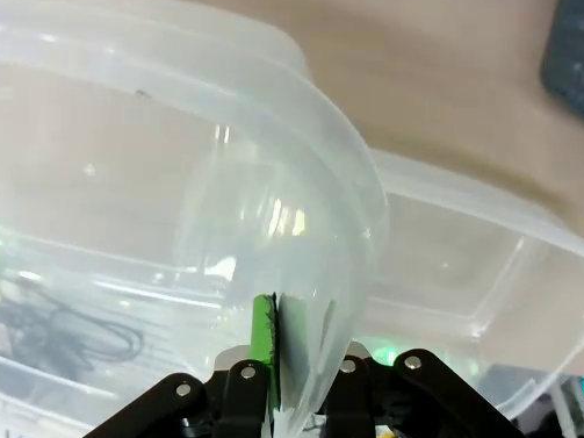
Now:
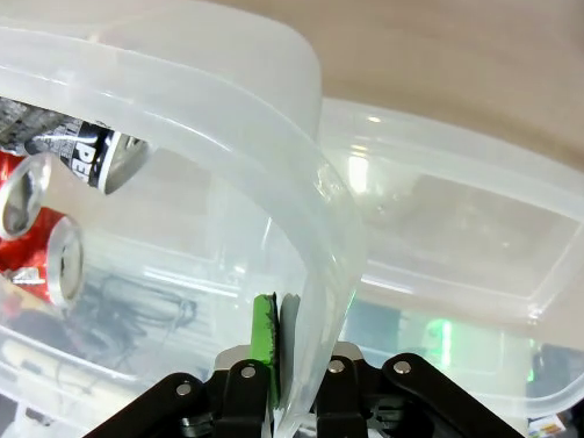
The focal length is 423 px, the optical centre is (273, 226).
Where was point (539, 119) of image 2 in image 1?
[476, 148]
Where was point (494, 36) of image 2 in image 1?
[436, 75]
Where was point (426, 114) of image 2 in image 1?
[374, 145]
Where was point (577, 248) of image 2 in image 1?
[514, 267]
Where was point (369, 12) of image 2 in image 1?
[327, 52]
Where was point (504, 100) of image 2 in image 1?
[444, 132]
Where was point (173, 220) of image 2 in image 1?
[136, 240]
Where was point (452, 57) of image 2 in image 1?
[398, 94]
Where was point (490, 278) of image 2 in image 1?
[433, 298]
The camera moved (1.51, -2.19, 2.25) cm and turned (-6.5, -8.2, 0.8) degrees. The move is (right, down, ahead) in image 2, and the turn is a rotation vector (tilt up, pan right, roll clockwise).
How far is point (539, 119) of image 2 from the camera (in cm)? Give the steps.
Same point in image 1: (476, 148)
Lens distortion: too large to triangulate
Depth by eye ≈ 24.7 cm
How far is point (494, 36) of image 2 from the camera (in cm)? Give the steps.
Same point in image 1: (436, 75)
Lens distortion: too large to triangulate
Depth by eye ≈ 22.2 cm
